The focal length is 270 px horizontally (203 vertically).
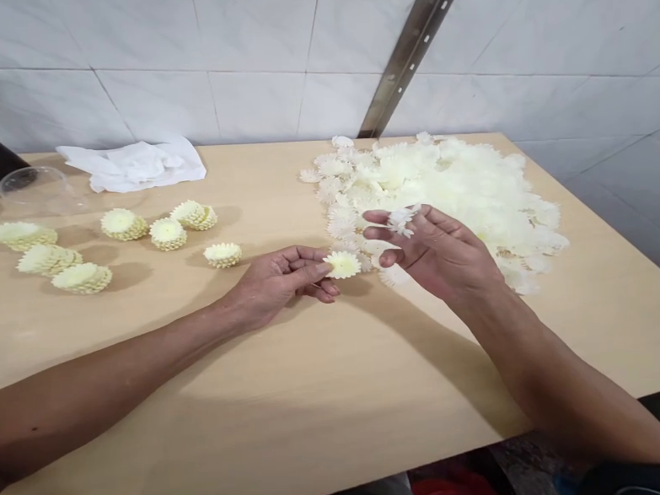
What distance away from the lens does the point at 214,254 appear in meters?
0.32

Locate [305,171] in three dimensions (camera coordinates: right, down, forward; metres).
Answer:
(-0.043, -0.178, 0.457)

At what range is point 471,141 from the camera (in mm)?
546

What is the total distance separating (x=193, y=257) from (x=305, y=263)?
15.4cm

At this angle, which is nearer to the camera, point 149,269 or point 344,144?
point 149,269

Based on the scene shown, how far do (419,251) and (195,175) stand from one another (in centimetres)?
36.9

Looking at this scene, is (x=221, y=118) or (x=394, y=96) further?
(x=394, y=96)

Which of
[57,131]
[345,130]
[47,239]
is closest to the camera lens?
[47,239]

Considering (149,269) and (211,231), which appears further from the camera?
(211,231)

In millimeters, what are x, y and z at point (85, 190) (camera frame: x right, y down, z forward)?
(-372, -113, 350)

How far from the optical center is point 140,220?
1.084 feet

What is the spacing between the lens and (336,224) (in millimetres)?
406

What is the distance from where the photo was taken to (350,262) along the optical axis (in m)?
0.31

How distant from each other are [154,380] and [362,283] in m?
0.26

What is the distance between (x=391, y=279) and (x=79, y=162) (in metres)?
0.52

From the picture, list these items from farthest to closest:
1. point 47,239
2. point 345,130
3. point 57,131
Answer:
point 345,130 → point 57,131 → point 47,239

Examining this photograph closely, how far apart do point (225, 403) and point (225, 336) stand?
0.276 feet

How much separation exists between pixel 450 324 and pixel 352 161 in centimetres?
35.8

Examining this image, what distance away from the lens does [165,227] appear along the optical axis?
1.026 ft

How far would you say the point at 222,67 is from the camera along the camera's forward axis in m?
0.34

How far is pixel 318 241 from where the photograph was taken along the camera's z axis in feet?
1.28

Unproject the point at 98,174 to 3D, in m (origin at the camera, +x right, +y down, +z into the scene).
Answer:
(-0.361, -0.148, 0.359)

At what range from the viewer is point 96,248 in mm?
323
